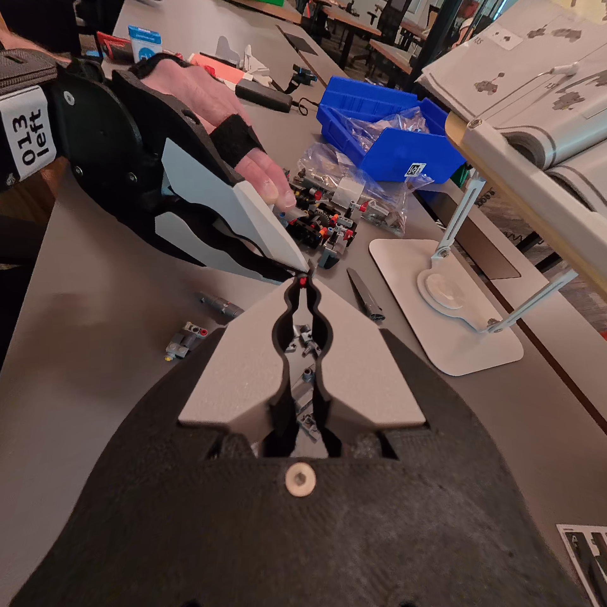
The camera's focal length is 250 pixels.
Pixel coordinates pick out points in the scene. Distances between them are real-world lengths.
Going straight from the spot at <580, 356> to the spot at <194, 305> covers 544mm.
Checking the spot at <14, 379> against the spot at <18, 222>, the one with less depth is the spot at <14, 379>.
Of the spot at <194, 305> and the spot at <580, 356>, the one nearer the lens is the spot at <194, 305>.
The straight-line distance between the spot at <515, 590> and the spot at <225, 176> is 161mm.
